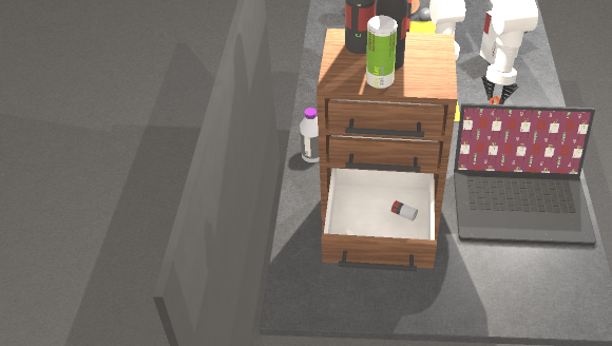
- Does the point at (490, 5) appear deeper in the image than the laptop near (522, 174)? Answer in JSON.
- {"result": true}
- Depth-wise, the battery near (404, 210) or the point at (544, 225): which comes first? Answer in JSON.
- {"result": "battery near (404, 210)"}
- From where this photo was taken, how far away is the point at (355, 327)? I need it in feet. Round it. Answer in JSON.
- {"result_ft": 5}
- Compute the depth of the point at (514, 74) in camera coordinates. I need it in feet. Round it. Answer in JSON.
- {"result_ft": 6}
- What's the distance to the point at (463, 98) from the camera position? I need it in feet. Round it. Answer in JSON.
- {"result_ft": 7}
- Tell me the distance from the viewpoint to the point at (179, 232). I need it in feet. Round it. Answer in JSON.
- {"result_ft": 5}
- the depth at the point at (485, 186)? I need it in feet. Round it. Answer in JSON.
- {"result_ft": 6}
